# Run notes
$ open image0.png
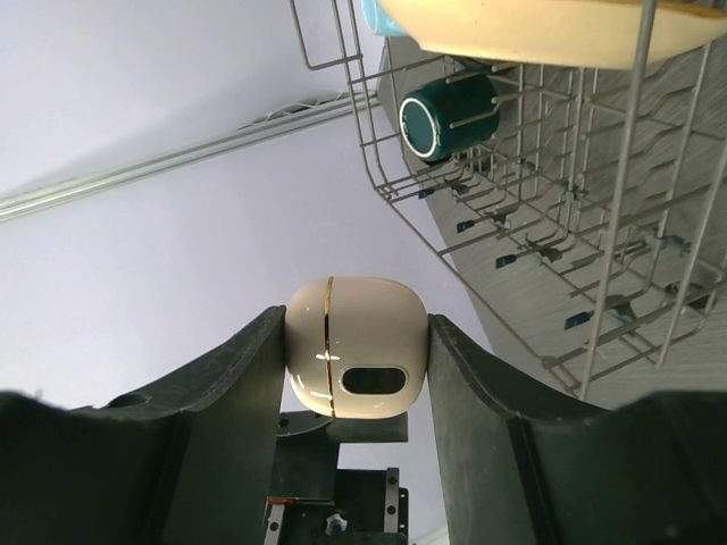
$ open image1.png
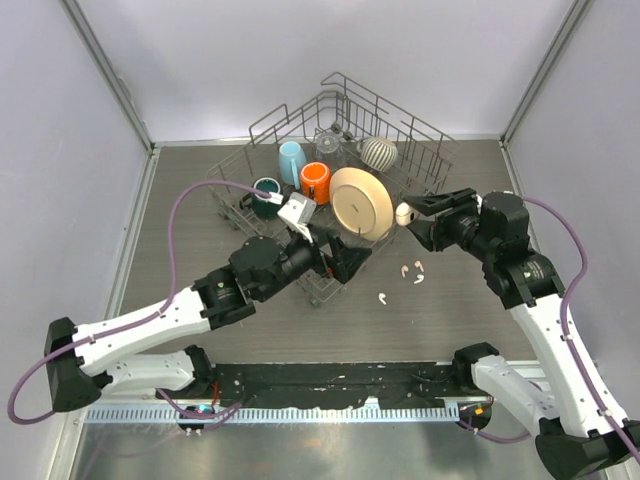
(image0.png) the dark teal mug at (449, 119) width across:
11.6cm
